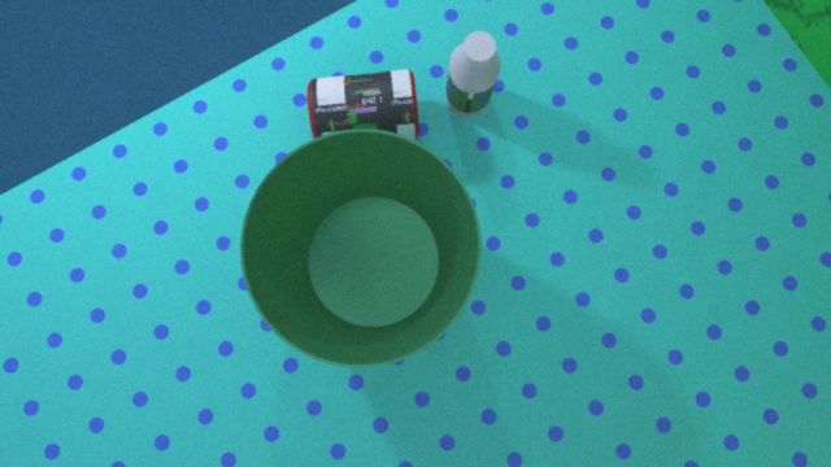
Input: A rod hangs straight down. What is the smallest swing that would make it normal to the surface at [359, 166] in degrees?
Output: ~78 degrees
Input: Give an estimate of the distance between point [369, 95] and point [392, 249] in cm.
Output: ~16.3 cm
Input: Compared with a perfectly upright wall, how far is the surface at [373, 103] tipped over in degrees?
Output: ~77 degrees
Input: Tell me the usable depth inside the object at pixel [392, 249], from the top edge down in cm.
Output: ~13.7 cm
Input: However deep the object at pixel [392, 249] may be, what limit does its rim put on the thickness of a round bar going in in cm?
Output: ~19.4 cm
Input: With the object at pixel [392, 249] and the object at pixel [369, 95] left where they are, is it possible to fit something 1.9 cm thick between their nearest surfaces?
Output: yes
